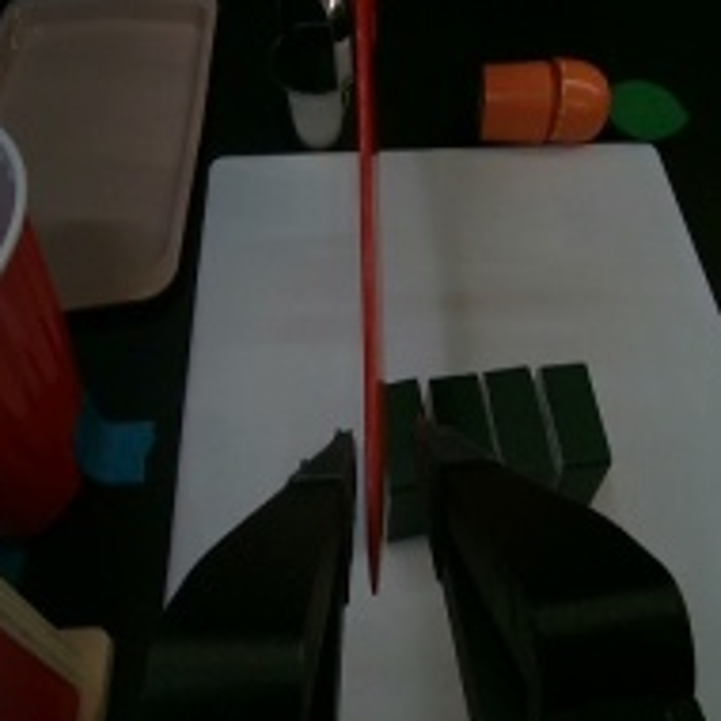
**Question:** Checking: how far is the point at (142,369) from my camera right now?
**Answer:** 0.285 m

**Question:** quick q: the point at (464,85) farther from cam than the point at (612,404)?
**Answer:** Yes

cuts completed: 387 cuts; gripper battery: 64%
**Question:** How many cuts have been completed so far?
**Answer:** So far, 387 cuts have been completed.

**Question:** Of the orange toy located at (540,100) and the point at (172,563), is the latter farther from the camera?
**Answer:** No

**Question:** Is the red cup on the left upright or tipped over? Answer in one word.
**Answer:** Upright

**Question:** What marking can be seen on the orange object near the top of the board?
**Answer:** It has a seam or groove running across it, dividing it into two sections.

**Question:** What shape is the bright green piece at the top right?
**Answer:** It is a leaf-like oval that comes to a point at one end.

